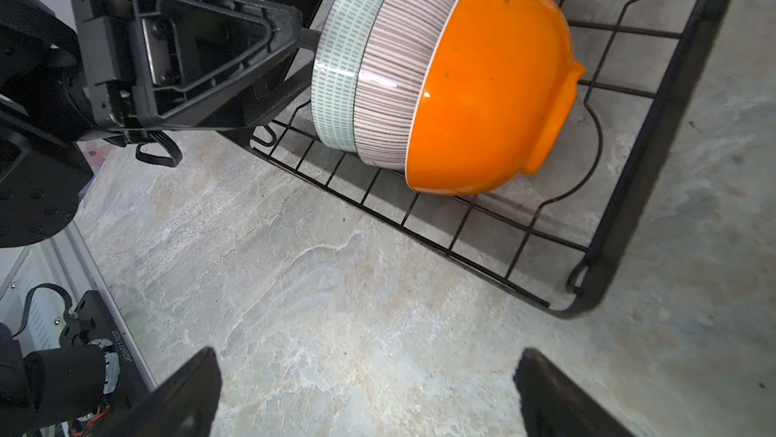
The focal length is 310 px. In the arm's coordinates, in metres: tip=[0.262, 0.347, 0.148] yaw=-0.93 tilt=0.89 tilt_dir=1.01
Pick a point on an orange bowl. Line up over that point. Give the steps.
Orange bowl: at (499, 92)
Going straight down, the gripper lands at: (456, 335)
Offset right in the image ≈ 0.046 m
Offset up in the image ≈ 0.100 m
Image right, in the arm's axes = (cos(yaw), sin(yaw)) = (cos(-0.93), sin(-0.93)) = (0.598, -0.802)
Image up, in the arm's axes = (-sin(yaw), cos(yaw)) = (0.802, 0.598)
Move = offset right * image right + offset up * image up = 0.046 * (0.598, -0.802) + 0.100 * (0.802, 0.598) = (0.108, 0.023) m
New position = tip + move = (0.262, 0.347) + (0.108, 0.023) = (0.370, 0.370) m
Length of the move = sqrt(0.108^2 + 0.023^2) = 0.110 m
Lined up before moving (within 0.02 m)? 0.110 >= 0.02, so no
